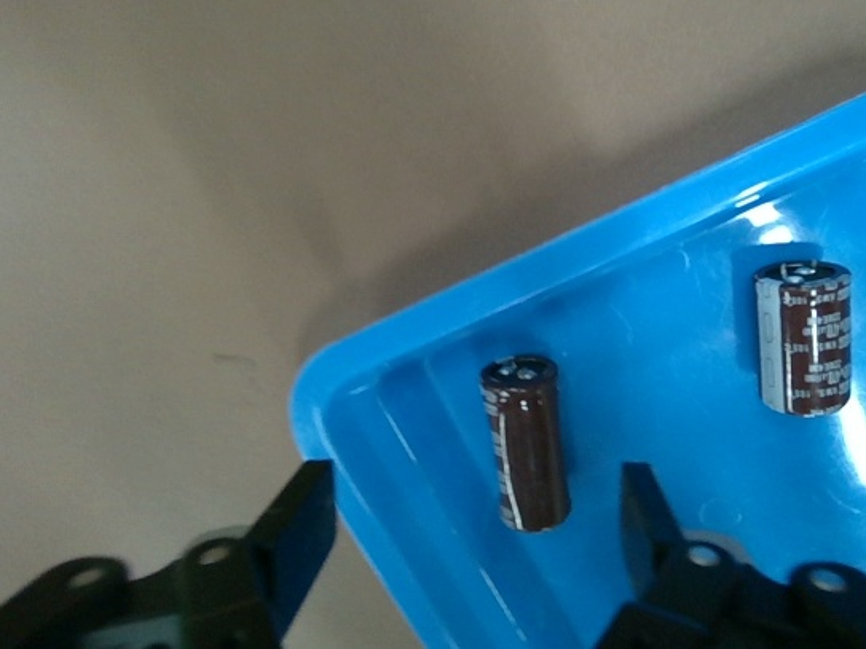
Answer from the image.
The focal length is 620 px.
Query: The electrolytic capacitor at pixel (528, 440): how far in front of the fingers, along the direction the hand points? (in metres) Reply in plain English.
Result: Close to 0.057 m.
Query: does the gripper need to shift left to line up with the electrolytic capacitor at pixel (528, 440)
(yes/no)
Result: no
